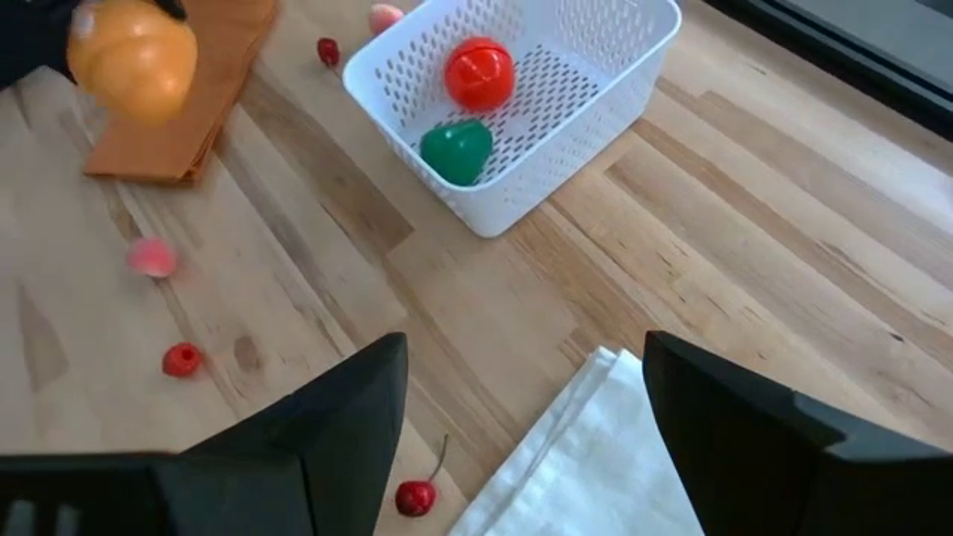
how much do i slide the jaws over and up or down so they're lined up on the cloth at pixel [587, 483]
In m, please. Answer: Move 0.047 m right and 0.156 m down.
Could you work out how far sideways the hand has to go to line up with the red tomato-like ball at pixel [478, 72]? In m, please. Answer: 0.017 m left, approximately.
Where is the red cherry at pixel [414, 498] left-right relative to the gripper fingers, and how far? In m, please. Answer: Should be 0.053 m left.
vertical offset, wrist-cam image, gripper line to the red tomato-like ball at pixel [478, 72]
In m, please. Answer: Target offset 0.067 m up.
What forward distance along the gripper's axis separates the fingertips from the cloth at pixel [587, 483]? In m, please. Answer: Close to 0.121 m.
